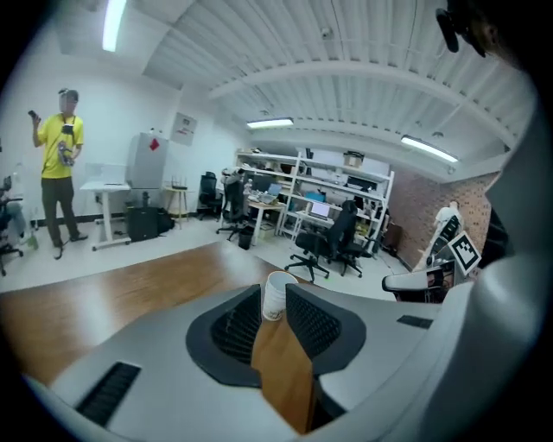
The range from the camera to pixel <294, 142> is 11.4ft.
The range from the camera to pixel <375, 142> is 7.9ft.
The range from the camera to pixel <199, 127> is 7.5ft.
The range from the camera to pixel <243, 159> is 12.4ft.
